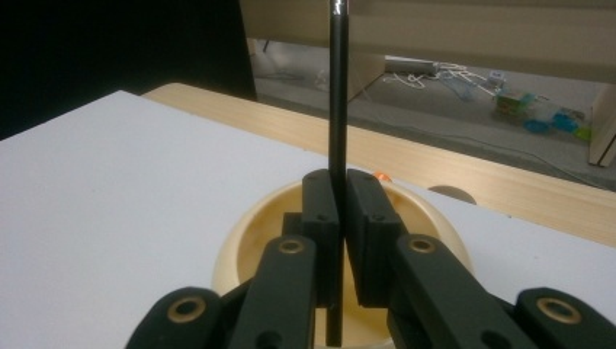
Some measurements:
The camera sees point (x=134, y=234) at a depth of 11 inches.
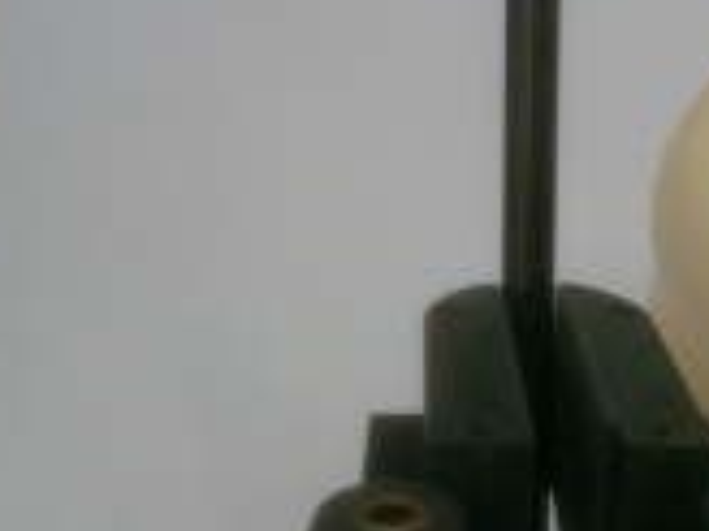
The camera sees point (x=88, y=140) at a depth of 14 inches.
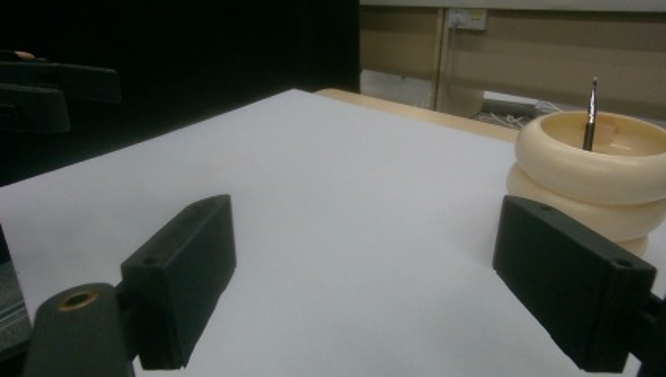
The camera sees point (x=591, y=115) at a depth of 11 inches.
